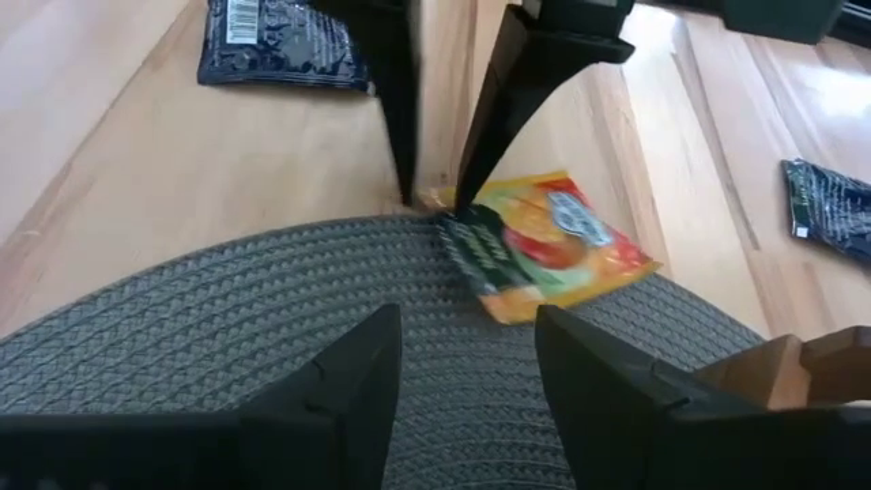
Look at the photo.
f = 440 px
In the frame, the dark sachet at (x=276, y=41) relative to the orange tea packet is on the left.
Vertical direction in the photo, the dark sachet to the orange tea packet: down.
